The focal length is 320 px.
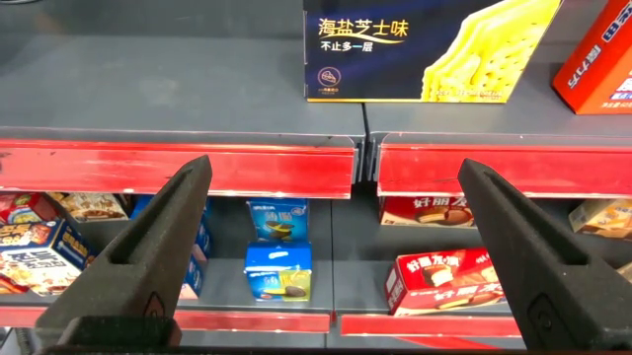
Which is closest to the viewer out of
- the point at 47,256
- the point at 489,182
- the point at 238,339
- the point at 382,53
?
the point at 489,182

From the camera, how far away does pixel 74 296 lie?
66 mm

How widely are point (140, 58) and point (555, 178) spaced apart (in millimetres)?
354

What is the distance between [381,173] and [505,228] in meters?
0.140

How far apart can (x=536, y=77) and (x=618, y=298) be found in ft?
0.845

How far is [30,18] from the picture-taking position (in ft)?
1.101

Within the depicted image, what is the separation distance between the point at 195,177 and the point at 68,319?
0.171ft

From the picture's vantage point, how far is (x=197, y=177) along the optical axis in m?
0.106

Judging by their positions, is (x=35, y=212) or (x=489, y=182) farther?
(x=35, y=212)

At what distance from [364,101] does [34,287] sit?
60.7cm

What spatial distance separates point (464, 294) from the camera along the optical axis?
48.1 cm

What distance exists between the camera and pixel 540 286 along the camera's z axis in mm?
80

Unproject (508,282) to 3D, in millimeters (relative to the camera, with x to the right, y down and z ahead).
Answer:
(57, 31, 95)

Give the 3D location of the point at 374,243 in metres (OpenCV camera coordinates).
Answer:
(0.113, 0.124, 0.604)

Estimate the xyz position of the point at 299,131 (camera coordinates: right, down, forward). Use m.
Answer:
(-0.010, -0.032, 0.231)

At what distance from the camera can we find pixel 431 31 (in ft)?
0.676

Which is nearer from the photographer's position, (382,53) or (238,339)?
(382,53)

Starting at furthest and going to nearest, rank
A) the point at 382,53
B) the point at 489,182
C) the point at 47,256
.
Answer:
the point at 47,256
the point at 382,53
the point at 489,182

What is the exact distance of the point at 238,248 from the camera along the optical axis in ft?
1.925

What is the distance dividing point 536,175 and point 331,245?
0.416 meters

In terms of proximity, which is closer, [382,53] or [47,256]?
[382,53]

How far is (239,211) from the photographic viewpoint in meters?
0.631

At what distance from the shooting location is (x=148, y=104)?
0.832ft
